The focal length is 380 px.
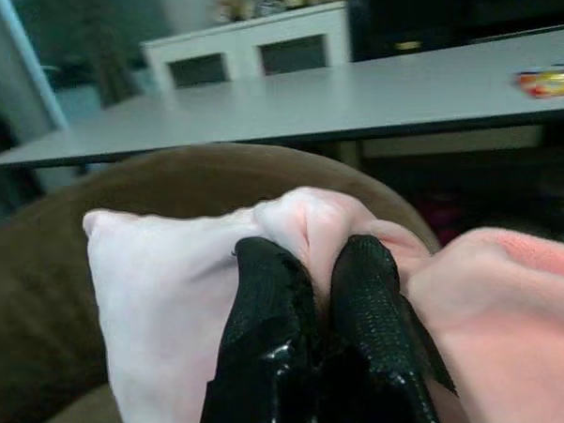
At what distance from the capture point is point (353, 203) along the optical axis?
94mm

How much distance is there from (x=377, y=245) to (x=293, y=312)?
26 millimetres

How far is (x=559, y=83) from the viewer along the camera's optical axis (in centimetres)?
63.3

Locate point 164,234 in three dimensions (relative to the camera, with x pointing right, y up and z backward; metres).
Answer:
(-0.043, -0.008, -0.139)

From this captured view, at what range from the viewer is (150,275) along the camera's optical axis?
0.129 m

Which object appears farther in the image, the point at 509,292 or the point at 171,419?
the point at 171,419

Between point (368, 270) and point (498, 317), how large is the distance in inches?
1.19

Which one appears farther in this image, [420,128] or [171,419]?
[420,128]

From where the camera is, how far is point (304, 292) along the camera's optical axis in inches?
2.72

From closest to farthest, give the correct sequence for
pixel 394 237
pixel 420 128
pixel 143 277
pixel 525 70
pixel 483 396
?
pixel 483 396
pixel 394 237
pixel 143 277
pixel 420 128
pixel 525 70

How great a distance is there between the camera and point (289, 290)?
0.068m

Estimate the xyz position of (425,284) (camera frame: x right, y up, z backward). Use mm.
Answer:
(33, -17, -87)

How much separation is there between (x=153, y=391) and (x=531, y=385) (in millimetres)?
103

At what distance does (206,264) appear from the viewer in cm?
11.6

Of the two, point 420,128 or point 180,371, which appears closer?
point 180,371

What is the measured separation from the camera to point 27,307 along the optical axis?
608mm

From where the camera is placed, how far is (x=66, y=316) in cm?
63.1

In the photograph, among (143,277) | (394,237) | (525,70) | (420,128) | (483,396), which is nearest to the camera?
(483,396)

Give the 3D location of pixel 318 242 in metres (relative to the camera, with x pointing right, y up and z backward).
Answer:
(0.008, -0.007, -0.082)

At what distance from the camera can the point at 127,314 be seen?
0.134m

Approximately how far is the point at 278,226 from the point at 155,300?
0.060 m

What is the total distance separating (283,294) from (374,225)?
40 mm
